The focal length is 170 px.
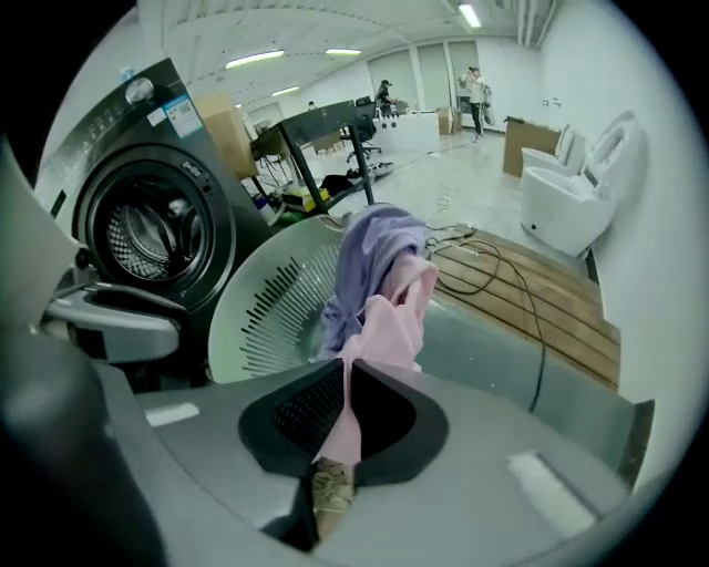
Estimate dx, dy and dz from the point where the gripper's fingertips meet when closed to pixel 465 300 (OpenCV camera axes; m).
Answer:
(0.410, 0.025, 0.427)

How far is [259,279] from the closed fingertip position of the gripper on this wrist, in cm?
29.5

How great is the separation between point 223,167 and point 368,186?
3.194 ft

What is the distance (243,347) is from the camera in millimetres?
265

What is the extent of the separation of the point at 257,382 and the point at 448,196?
1.66 m

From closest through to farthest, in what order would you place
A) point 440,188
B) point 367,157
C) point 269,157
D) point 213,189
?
point 213,189 → point 269,157 → point 440,188 → point 367,157

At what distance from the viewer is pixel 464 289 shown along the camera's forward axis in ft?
1.84

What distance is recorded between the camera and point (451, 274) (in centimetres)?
61.8

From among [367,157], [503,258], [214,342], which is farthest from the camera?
[367,157]

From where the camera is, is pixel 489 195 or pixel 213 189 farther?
pixel 489 195

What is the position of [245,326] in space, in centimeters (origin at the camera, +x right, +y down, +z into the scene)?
(-21.1, 9.2, 28.7)

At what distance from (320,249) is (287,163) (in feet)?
3.67

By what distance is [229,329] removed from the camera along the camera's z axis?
0.825ft

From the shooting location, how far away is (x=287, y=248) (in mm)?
347

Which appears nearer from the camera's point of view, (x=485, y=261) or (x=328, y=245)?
(x=328, y=245)

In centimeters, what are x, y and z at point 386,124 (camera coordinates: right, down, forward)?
(54.9, -261.4, 220.4)

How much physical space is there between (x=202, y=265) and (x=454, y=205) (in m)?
1.57

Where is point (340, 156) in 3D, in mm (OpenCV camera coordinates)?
(-263, -2498, 2966)

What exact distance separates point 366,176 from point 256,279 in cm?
104.7

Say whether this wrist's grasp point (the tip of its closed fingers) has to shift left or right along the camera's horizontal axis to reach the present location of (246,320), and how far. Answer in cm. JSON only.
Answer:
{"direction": "left", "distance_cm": 20.5}

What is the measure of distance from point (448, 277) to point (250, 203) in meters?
0.73

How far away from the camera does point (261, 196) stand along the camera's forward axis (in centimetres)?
99.4

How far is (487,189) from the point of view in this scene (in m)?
1.19

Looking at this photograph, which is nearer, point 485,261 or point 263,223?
point 263,223

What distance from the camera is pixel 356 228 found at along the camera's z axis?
23.0 centimetres

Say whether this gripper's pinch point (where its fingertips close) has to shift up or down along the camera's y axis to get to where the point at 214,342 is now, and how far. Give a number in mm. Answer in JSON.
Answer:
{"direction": "down", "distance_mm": 47}

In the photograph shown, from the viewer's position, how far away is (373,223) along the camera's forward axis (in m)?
0.22
